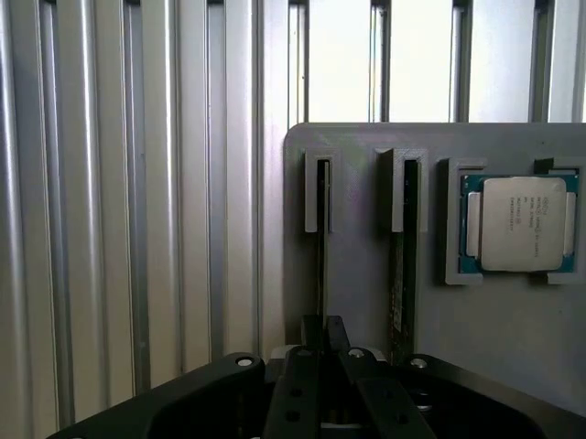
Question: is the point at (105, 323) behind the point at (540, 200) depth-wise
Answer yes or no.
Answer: Yes.

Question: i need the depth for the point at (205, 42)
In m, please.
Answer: ~0.175 m.

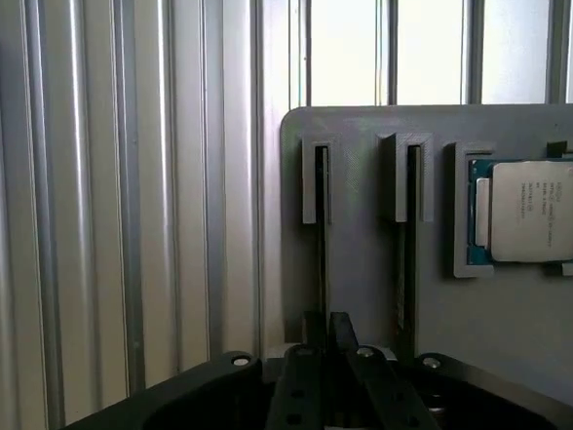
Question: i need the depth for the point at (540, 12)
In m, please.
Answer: ~0.172 m.

